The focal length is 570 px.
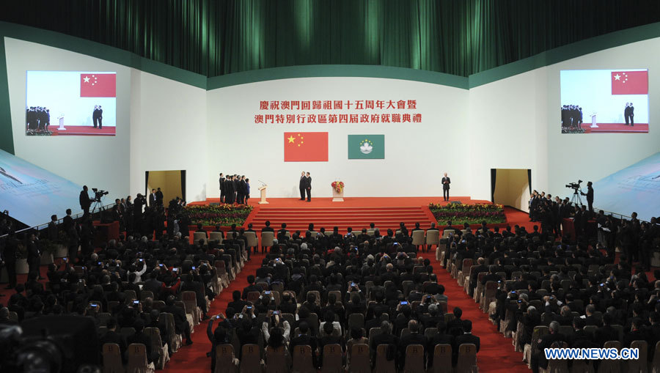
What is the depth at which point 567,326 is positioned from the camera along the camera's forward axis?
7328mm

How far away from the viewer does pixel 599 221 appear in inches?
586

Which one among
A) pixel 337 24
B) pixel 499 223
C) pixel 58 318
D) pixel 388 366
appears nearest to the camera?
pixel 58 318

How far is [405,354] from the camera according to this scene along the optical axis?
695cm

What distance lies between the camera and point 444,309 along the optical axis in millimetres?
8836

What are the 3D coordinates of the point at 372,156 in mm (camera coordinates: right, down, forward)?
(1809, -1268, 23969)

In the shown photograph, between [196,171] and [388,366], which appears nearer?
[388,366]

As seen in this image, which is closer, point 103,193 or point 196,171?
point 103,193

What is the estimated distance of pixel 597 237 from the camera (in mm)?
15633

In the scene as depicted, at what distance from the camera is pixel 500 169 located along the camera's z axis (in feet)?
79.5

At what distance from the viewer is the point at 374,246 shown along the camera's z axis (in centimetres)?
1246

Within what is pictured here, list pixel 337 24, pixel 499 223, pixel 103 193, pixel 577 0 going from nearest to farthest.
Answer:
pixel 103 193
pixel 499 223
pixel 577 0
pixel 337 24

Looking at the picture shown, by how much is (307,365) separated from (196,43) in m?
21.5

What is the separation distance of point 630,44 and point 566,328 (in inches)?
549

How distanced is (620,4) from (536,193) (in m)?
9.42

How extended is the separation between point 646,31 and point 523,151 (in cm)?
551

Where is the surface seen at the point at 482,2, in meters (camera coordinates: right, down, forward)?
(6.94, -8.35, 25.78)

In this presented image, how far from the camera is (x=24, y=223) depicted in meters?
14.5

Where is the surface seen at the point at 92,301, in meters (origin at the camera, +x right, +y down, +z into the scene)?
(-3.61, 1.75, 8.64)

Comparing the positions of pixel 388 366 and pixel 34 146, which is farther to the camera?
pixel 34 146

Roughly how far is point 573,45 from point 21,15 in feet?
63.0

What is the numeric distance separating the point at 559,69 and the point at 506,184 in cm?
624

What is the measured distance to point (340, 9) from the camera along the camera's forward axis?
27062mm
